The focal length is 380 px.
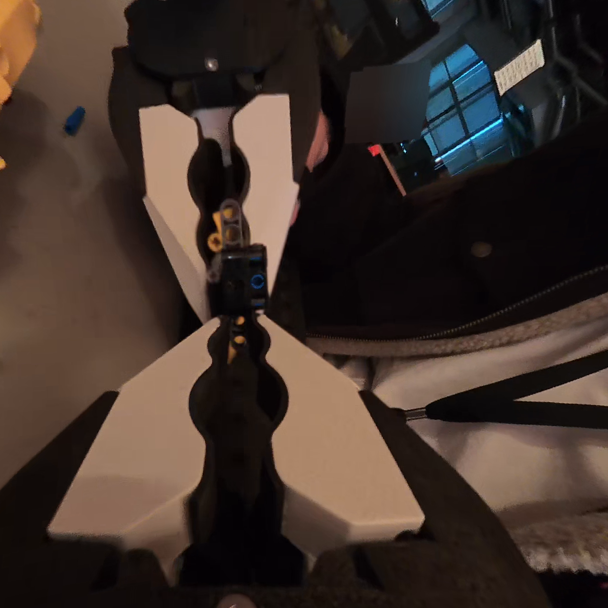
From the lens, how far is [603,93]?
15.585ft

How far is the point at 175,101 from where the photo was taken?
17.5 centimetres

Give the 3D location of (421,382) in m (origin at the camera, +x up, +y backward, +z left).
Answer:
(-0.067, -0.321, -0.091)

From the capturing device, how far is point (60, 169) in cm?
18.6

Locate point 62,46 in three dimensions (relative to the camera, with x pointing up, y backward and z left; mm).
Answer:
(155, -236, 150)

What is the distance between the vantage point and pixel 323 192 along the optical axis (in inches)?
13.56

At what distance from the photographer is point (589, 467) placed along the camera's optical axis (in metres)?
0.250

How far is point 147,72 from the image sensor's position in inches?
6.85

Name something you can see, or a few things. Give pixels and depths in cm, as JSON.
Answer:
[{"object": "small black block", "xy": [238, 280], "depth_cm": 13.5}, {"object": "table", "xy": [25, 292], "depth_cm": 13.8}, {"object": "loose blue pin", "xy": [74, 127], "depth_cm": 20.6}]

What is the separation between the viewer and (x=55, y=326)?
0.142 m

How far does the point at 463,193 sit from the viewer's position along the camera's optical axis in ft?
1.215
